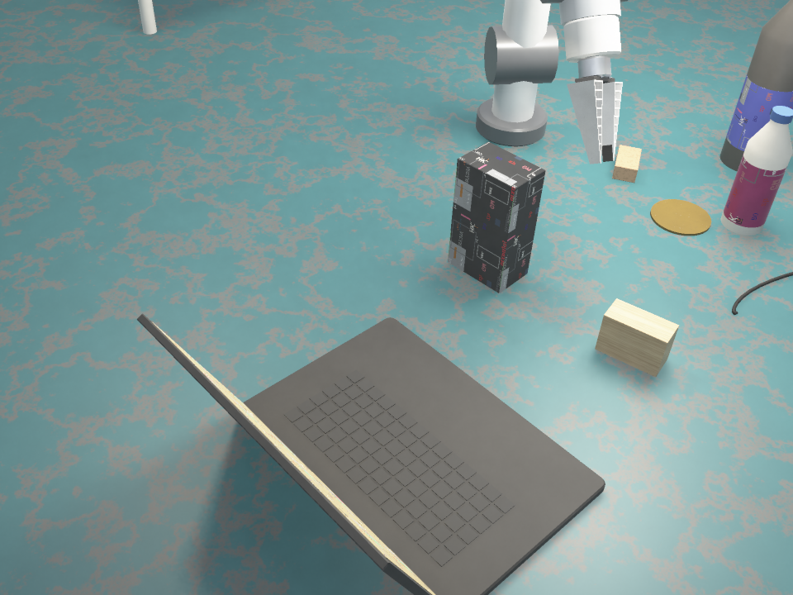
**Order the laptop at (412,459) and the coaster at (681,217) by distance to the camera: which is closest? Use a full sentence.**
Depth-wise, of the laptop at (412,459) and the coaster at (681,217), the nearer is the laptop.

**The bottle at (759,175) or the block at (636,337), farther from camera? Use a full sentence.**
For the bottle at (759,175) versus the block at (636,337), the deeper object is the bottle.

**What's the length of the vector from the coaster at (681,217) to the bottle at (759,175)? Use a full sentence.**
In the real scene, the coaster at (681,217) and the bottle at (759,175) are separated by 135 mm, point to point.

